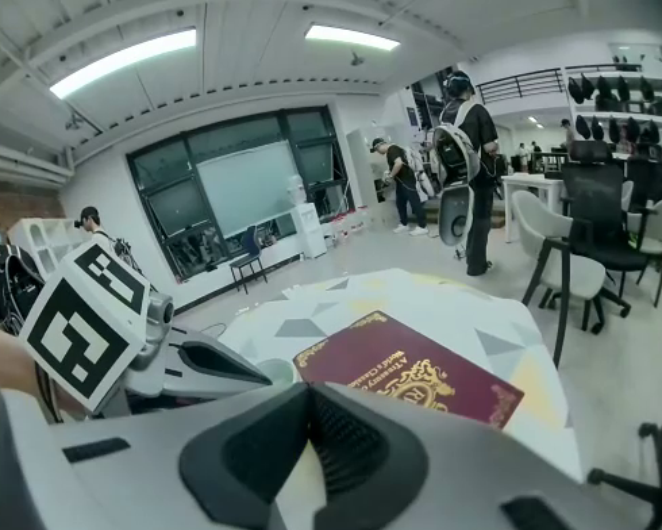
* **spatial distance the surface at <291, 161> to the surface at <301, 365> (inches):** 149
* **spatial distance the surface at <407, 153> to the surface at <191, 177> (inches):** 127
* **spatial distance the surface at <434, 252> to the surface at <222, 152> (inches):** 134
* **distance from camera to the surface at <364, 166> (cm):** 343
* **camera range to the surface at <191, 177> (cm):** 262
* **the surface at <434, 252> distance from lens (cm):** 234
